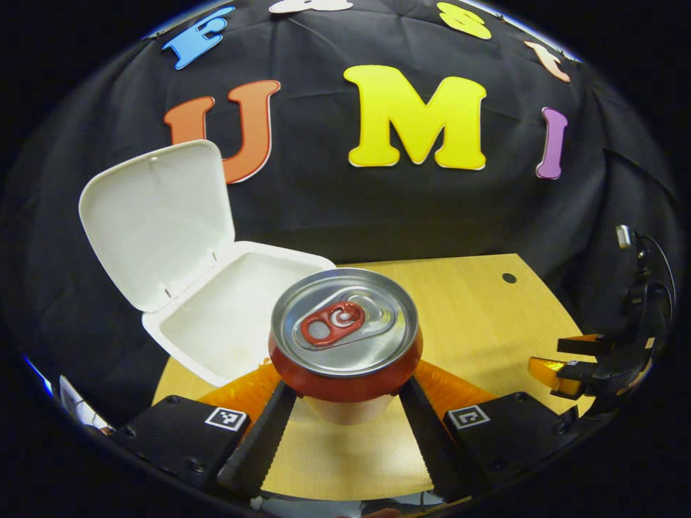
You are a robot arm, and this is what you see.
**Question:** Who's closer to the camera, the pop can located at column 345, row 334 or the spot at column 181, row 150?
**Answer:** pop can located at column 345, row 334

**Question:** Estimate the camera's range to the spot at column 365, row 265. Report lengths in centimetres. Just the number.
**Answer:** 66.5

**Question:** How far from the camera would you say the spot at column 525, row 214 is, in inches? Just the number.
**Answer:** 21.3

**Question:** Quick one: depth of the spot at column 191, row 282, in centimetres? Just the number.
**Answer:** 24.5

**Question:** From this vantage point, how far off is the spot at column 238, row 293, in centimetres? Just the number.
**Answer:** 31.6

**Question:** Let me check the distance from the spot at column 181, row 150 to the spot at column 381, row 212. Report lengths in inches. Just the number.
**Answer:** 17.5

